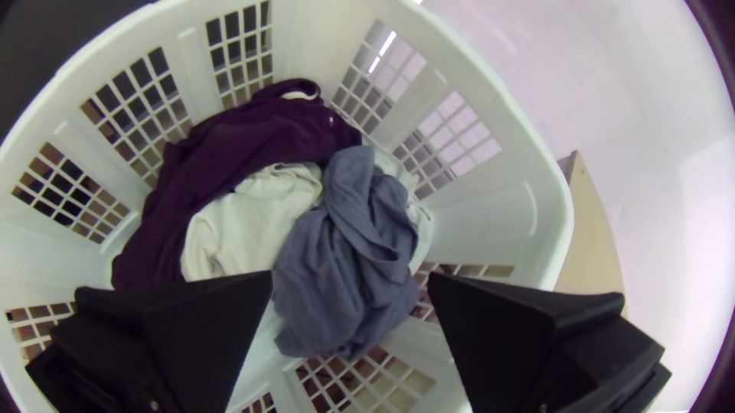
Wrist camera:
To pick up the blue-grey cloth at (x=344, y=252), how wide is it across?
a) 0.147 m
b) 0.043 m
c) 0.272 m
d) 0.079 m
a
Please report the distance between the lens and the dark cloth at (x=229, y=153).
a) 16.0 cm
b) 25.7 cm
b
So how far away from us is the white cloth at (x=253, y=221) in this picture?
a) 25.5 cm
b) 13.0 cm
a
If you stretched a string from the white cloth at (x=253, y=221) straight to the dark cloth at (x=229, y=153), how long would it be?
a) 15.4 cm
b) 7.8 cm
b
